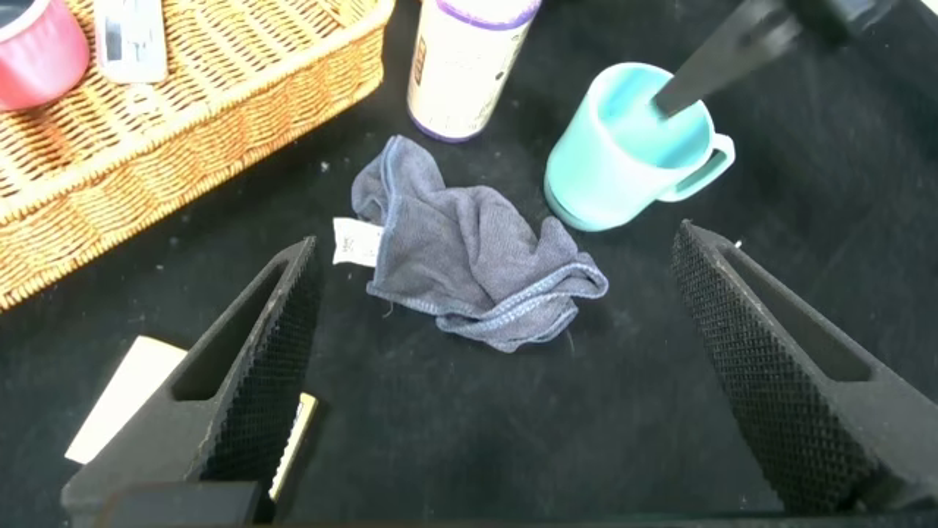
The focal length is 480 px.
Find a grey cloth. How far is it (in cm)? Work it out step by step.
Pixel: (466, 269)
Endpoints: (352, 196), (574, 316)
Apparent size = √((574 − 352)² + (316 − 196)²) = 252 px
True size ≈ 15.5 cm
Depth = focal length × true size / apparent size = 480 × 15.5 / 252 = 29.5 cm
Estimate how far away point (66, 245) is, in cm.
24.6
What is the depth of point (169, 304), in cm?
26.7
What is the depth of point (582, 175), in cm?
29.0
